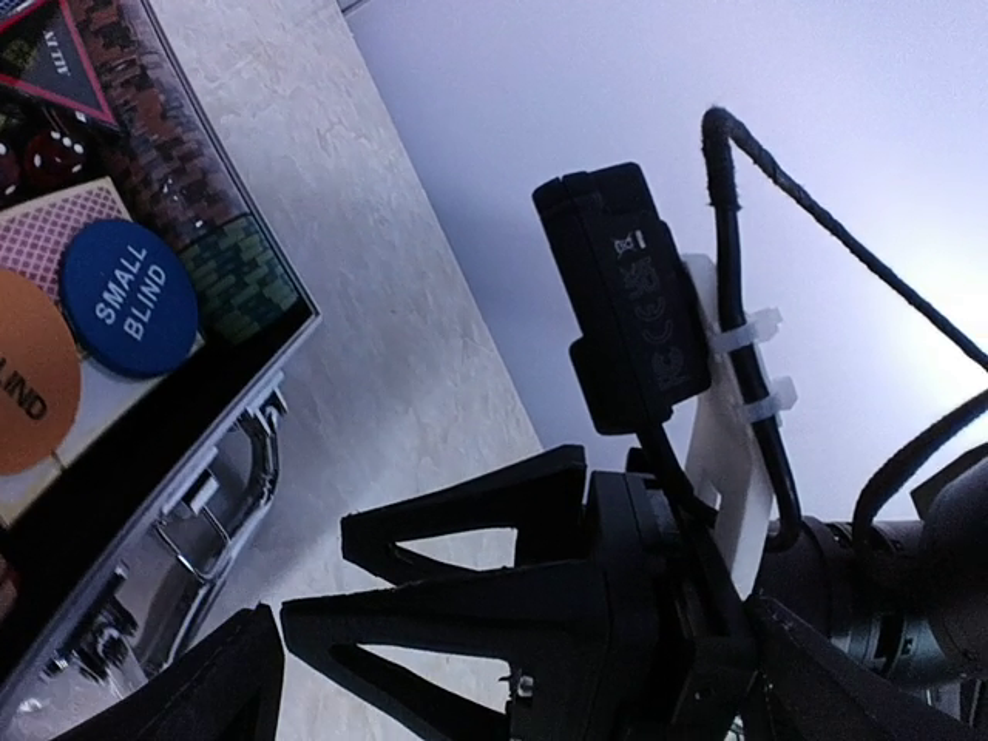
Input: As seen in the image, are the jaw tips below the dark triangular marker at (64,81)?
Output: yes
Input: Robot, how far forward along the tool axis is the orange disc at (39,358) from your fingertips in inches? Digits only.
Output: 0.8
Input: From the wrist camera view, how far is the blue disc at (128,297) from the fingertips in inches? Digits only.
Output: 4.8
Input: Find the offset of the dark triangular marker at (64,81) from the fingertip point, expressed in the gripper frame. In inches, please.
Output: left 4.9; up 4.5; forward 2.7
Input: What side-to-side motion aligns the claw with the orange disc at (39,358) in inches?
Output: left 3.9
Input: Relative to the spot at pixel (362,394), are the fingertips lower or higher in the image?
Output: lower
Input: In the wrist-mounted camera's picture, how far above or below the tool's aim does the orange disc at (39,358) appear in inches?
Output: up 2.0
